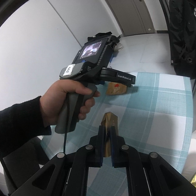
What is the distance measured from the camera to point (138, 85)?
0.228 metres

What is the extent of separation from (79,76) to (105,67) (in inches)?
2.06

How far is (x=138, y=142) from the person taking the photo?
0.481 feet

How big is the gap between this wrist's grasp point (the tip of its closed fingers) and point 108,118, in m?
0.017

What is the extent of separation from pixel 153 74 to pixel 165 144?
7.45 inches

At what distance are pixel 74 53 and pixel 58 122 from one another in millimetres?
1157

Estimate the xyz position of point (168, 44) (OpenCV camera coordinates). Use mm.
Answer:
(1014, -833, 921)

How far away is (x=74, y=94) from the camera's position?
154mm

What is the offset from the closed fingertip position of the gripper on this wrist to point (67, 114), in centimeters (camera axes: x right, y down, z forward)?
(-6.6, -1.7, 2.8)

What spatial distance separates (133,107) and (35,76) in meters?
0.962

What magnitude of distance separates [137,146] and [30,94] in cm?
98.9

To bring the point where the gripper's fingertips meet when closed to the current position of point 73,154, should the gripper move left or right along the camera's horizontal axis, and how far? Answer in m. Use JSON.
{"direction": "left", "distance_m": 0.038}

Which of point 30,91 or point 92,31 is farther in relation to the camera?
point 92,31

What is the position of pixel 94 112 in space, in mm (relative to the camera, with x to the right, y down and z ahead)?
(-11, 39, 252)

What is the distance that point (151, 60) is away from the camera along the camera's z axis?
2.873 ft

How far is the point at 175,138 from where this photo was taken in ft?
0.358

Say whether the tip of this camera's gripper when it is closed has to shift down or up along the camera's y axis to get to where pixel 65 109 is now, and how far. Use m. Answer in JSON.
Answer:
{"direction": "up", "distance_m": 0.026}

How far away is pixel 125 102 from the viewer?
8.57 inches

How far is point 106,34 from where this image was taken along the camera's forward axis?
1.057 metres

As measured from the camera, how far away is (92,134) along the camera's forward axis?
21.1cm

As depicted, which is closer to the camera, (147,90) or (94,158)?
(94,158)

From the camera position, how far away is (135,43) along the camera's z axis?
4.479 ft

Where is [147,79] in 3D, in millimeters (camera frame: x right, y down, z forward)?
(132, -51, 223)

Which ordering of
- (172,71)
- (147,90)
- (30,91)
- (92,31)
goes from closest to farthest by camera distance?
(147,90) → (172,71) → (30,91) → (92,31)

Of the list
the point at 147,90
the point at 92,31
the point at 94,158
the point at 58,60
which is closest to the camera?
the point at 94,158

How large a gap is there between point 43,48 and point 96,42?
0.944 meters

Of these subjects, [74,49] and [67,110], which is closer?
[67,110]
